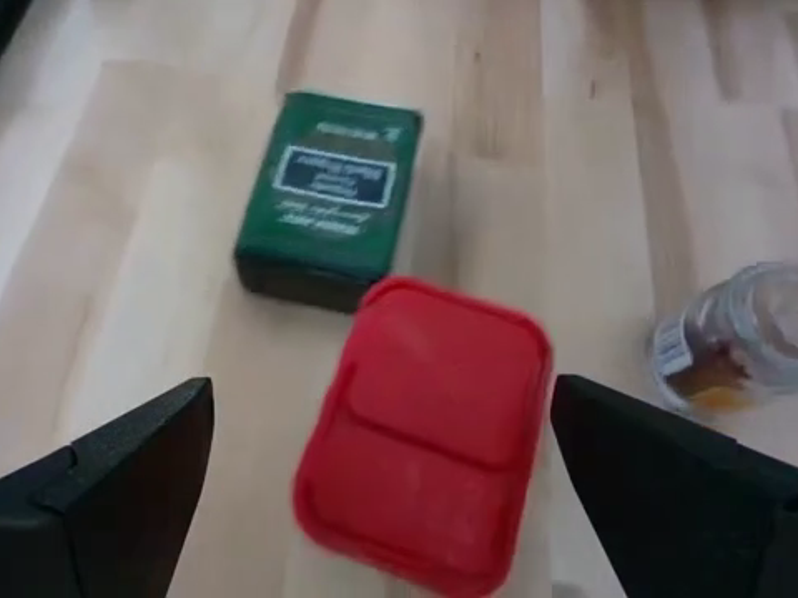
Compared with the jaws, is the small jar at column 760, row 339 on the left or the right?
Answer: right
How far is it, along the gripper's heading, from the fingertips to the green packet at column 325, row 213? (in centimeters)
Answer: 10.1
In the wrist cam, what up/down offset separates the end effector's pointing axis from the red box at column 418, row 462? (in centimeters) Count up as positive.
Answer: -1.4
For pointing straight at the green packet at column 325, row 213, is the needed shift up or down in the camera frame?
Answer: up
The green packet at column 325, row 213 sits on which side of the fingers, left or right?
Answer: left
